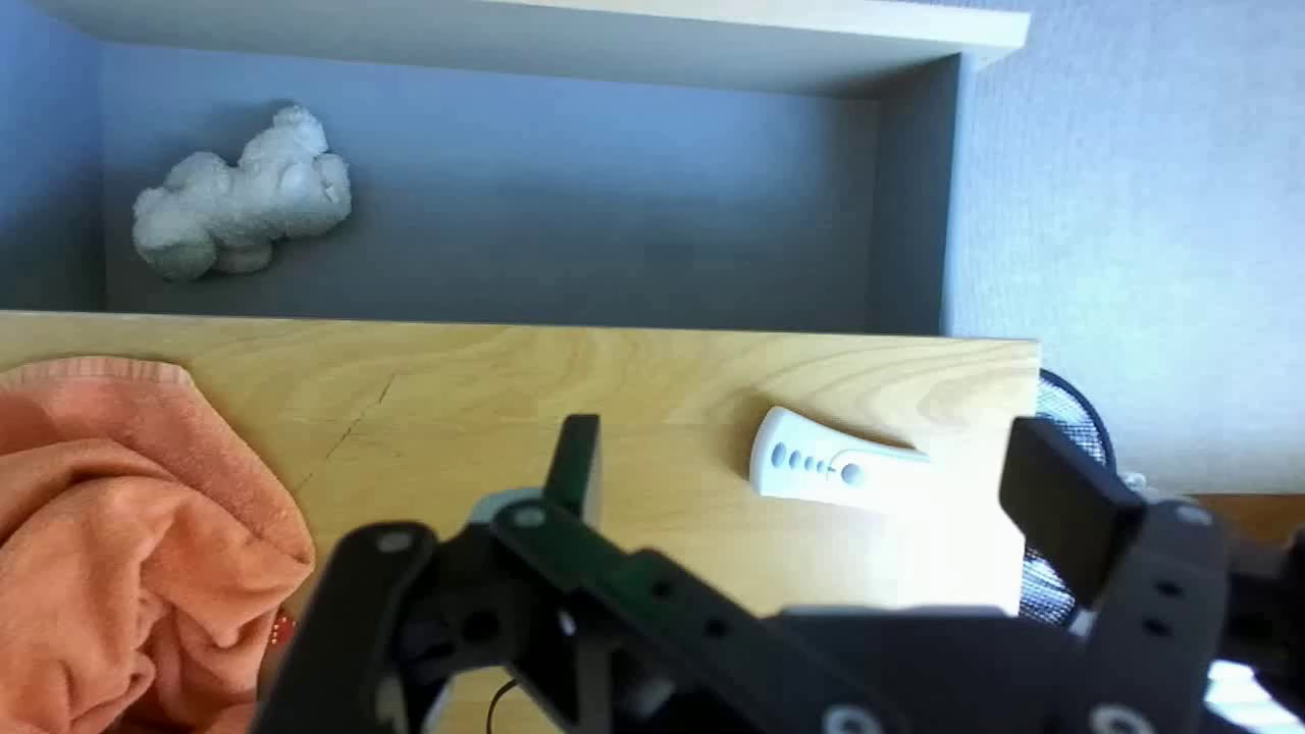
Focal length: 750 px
The fluffy white toy at (224, 210) is how far from the remote at (818, 465)? Answer in m.
0.548 meters
length the fluffy white toy at (224, 210) please
Answer in m.
0.187 meters
